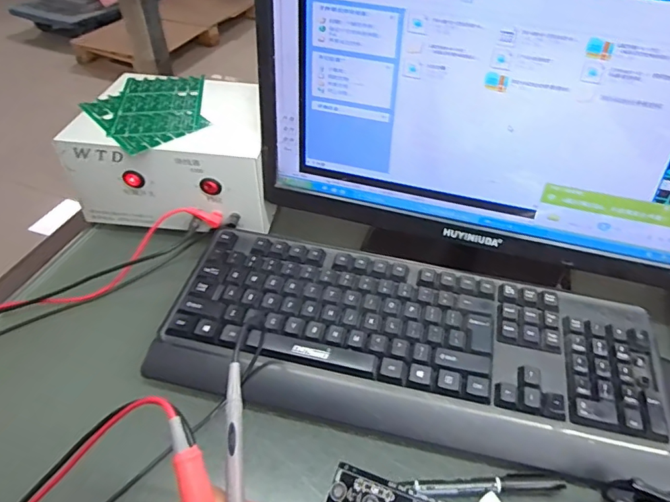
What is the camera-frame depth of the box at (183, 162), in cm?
54.5
